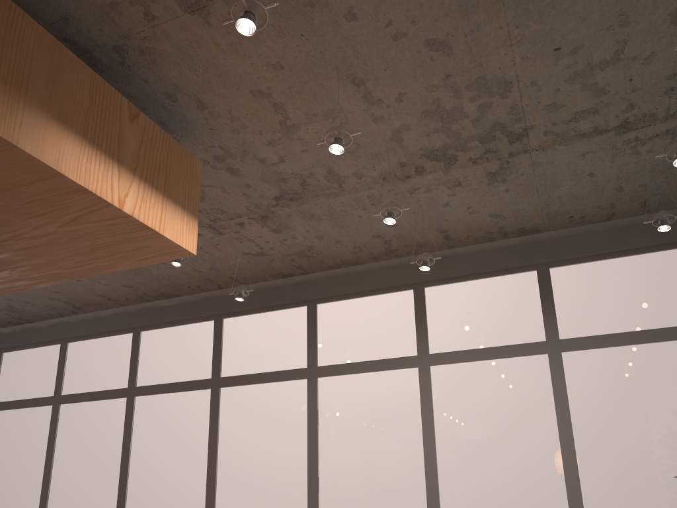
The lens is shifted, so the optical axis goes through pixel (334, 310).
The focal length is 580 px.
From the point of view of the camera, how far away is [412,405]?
4.78 m

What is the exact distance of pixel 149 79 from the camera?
297 centimetres

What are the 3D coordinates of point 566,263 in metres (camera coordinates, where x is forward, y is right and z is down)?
(4.60, 1.84, -0.37)

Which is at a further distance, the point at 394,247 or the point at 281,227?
the point at 394,247

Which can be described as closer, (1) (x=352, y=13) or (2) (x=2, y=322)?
(1) (x=352, y=13)

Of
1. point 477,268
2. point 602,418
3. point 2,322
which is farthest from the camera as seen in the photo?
point 2,322

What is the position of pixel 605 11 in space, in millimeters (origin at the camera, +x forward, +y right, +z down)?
(2605, 1211, -1335)

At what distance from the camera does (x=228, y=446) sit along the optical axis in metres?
5.34

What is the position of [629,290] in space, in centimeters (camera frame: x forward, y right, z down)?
(437, 221, -15)

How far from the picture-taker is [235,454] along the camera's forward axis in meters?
5.29

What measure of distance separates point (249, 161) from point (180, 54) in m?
0.96

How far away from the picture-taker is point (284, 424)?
5.18 m

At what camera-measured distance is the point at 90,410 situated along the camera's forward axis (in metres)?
6.11

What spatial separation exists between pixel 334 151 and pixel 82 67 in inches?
45.9

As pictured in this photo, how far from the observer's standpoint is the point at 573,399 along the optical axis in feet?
14.1

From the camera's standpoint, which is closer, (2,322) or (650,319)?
(650,319)

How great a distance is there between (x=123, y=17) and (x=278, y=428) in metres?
3.53

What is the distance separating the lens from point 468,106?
10.5 ft

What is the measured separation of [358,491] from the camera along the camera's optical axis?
15.6 ft

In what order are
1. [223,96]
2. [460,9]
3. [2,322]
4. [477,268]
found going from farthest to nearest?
1. [2,322]
2. [477,268]
3. [223,96]
4. [460,9]

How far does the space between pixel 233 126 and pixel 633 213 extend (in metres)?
3.10

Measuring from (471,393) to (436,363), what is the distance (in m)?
0.38

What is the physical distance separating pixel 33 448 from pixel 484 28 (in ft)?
19.7
